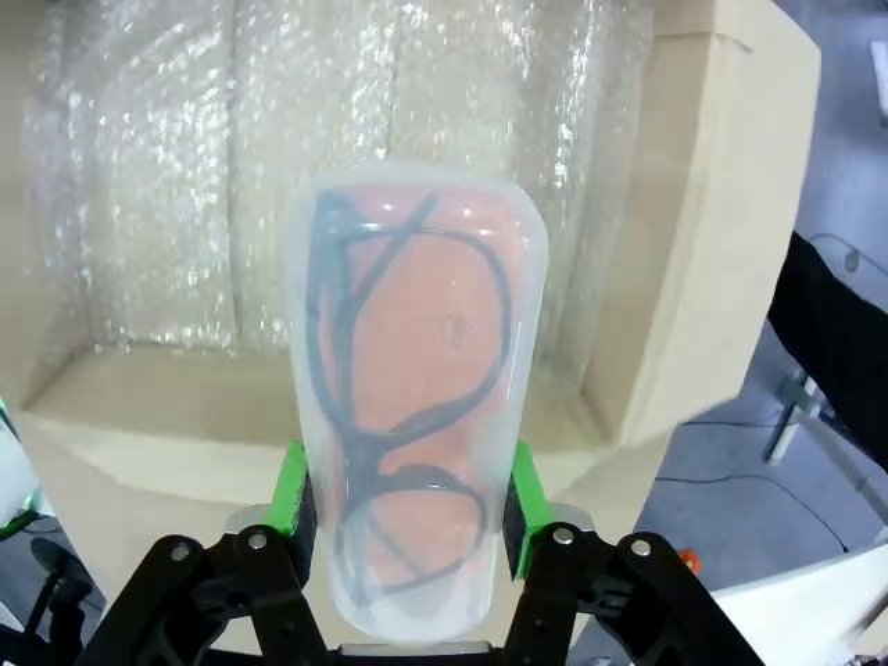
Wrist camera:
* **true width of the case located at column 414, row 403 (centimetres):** 5.8
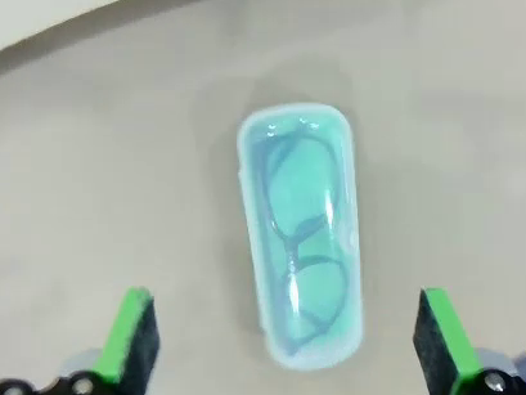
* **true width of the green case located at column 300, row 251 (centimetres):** 6.2
